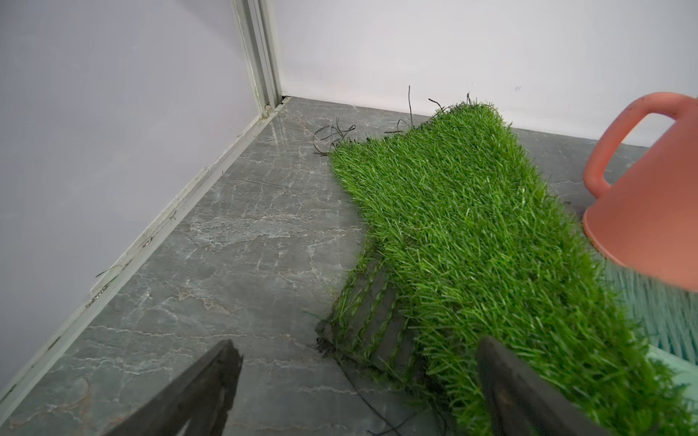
Operator: I'm wondering how far the point at x=263, y=65 is from the grass mat seen at x=453, y=226. Give it in mm. Tell me briefly.
Robot: Looks like 405 mm.
Operator: Depth reading at the grass mat seen at x=453, y=226? Give it in mm. Tell me briefly.
Robot: Around 176 mm.
Operator: The point at x=263, y=65: how much farther than the point at x=595, y=400? Give it in mm. Tell me briefly.
Robot: Around 309 mm, I think.
